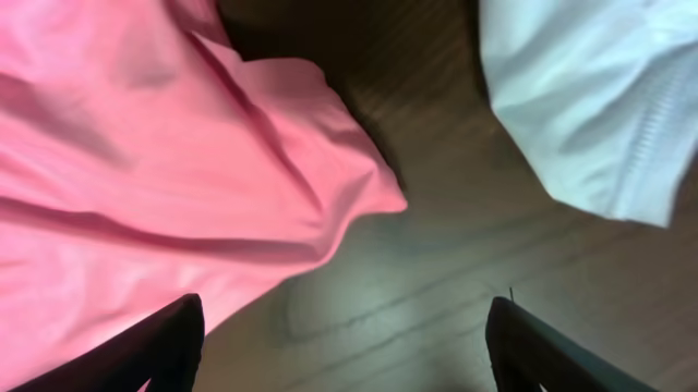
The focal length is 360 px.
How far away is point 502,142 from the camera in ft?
0.604

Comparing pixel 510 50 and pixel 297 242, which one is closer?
pixel 510 50

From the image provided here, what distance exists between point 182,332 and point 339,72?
0.147 meters

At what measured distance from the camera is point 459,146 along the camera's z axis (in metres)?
0.187

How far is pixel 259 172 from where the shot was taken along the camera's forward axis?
0.644 ft

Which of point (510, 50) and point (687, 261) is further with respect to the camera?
point (687, 261)

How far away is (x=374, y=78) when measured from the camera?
0.609 ft

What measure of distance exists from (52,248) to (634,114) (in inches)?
13.06

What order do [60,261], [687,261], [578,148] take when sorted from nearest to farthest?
[578,148], [687,261], [60,261]

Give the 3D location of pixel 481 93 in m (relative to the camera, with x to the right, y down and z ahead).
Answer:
(0.069, -0.052, 0.180)

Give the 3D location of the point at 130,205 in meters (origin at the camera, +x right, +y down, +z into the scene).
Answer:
(-0.132, 0.007, 0.216)

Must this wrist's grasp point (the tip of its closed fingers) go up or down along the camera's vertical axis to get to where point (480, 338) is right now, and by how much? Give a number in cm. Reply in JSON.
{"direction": "down", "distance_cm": 5.0}

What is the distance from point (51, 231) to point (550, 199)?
303 mm

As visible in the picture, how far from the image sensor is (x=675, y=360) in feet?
0.643

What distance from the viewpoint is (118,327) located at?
229 millimetres

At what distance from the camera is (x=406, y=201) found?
0.196 metres

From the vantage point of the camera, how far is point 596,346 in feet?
0.656

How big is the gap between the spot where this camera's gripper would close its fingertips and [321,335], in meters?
0.138

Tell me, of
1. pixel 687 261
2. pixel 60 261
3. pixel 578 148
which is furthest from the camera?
pixel 60 261

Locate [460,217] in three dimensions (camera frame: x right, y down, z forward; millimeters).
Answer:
(63, 13, 195)

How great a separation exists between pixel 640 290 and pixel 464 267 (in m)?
0.094

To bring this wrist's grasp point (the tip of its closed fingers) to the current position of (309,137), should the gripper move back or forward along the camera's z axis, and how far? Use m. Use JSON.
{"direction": "forward", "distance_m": 0.086}

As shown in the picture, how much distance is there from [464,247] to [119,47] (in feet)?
0.734

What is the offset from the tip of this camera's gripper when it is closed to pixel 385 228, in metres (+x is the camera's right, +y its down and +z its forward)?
(0.023, -0.016, 0.107)

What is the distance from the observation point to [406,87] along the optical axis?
185 mm

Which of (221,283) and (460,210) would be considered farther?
(221,283)

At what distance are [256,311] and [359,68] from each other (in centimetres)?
15.9
